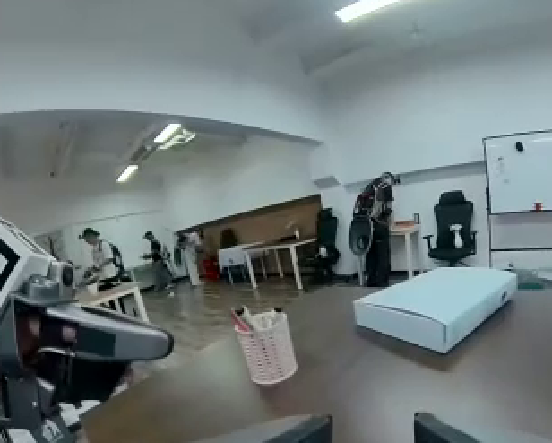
proximity winner the spot at 531,76 vs the spot at 169,397 = spot at 169,397
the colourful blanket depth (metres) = no colourful blanket in this image
whiteboard position in the image = 538,171
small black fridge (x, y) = can't see any small black fridge
depth of the spot at 475,113 (metres) = 2.7
